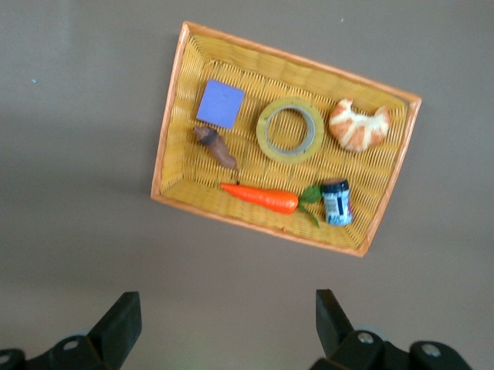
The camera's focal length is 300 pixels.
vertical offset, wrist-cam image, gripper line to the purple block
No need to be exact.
16 centimeters up
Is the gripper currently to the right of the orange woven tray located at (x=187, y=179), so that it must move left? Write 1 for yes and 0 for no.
1
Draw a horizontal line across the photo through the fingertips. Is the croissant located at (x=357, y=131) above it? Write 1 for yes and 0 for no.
1
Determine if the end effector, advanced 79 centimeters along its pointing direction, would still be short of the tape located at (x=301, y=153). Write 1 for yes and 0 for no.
0
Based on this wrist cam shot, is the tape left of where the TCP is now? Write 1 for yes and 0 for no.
0
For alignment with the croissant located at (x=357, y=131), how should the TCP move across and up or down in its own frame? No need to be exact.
19 centimeters right, 11 centimeters up
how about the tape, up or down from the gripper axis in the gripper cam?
up
